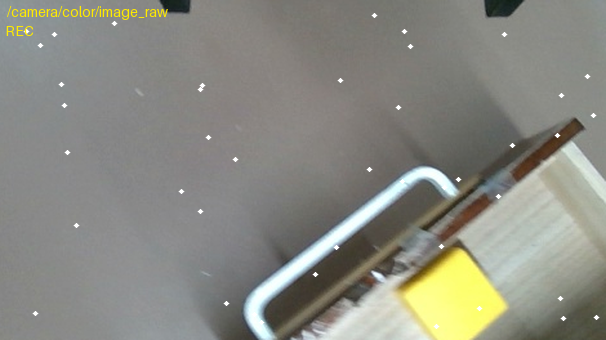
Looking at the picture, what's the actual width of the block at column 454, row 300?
About 53 mm

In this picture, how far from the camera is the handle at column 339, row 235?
About 339 mm

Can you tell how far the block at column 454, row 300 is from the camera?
About 314 mm

